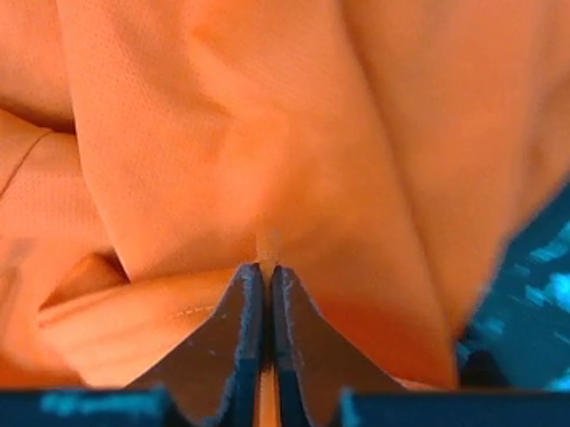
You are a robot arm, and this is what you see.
| less depth (pixel [565, 178] vs the orange cloth at [235, 79]) | orange cloth at [235, 79] |
| estimated depth of pixel [353, 52] (cm) | 16 |
| pixel [477, 36] depth from viewpoint (cm) | 17 |
| depth of pixel [559, 13] (cm) | 17 |
| pixel [235, 176] camera distance (cm) | 17 |
| depth at pixel [208, 82] (cm) | 17 |
